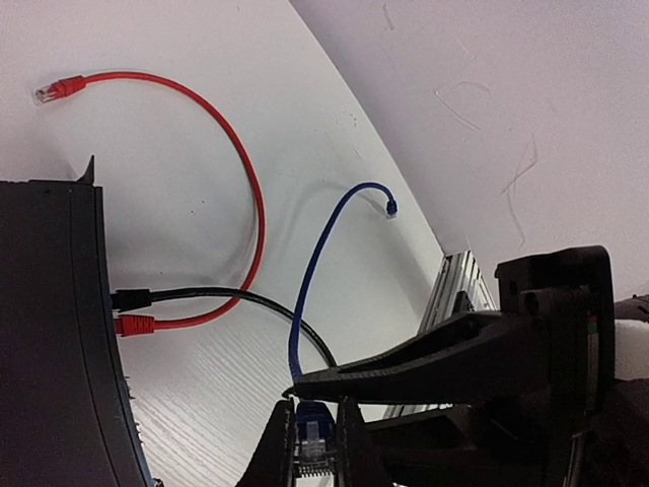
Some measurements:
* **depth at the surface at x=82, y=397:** 6 in
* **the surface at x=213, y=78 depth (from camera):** 13 in
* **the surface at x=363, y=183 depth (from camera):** 18 in
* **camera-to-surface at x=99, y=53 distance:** 9 in
